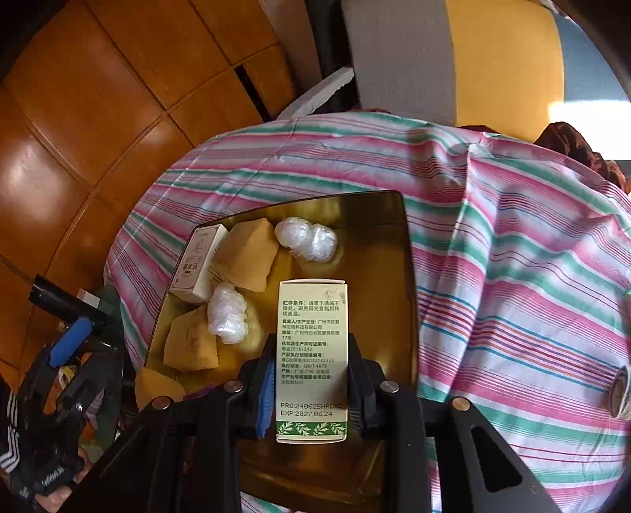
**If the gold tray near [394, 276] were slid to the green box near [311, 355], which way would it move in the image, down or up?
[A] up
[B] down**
[B]

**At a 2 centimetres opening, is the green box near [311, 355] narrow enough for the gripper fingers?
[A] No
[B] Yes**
[A]

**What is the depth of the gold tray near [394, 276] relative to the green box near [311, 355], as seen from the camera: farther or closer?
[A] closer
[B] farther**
[B]

